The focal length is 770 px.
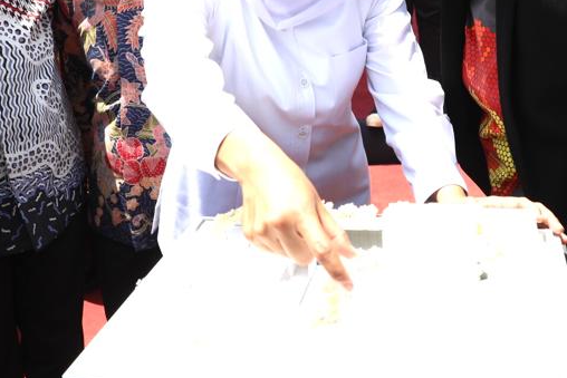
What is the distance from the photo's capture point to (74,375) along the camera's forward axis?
0.73 m

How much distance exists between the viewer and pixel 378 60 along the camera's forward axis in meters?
1.41

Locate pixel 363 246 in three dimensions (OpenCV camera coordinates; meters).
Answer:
(0.10, 0.07, 0.96)

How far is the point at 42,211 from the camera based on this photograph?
1.71m

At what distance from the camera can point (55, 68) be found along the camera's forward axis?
171cm

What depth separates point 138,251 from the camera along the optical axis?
180cm

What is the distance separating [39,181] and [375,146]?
252 cm

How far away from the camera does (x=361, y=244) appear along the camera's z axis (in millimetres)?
958

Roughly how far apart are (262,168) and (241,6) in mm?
465

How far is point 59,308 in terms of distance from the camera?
74.5 inches

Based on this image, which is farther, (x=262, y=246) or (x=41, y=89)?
(x=41, y=89)

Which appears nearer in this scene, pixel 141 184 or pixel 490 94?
pixel 490 94

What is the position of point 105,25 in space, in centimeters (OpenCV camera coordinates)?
(-40, -37, 172)

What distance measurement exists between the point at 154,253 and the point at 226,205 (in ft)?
1.58

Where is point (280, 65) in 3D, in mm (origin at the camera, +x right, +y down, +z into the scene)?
(-5, -215, 1330)

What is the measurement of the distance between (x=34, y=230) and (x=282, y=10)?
0.77 metres

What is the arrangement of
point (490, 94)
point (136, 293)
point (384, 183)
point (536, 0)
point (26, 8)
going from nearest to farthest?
point (136, 293)
point (536, 0)
point (490, 94)
point (26, 8)
point (384, 183)

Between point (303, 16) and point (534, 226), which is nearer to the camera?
point (534, 226)

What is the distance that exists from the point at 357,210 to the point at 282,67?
0.38m

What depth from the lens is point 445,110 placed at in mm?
1494

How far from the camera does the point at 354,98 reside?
4.12 meters

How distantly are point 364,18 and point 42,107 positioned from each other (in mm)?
720

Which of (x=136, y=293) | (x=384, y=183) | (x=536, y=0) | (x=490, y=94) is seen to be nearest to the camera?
(x=136, y=293)
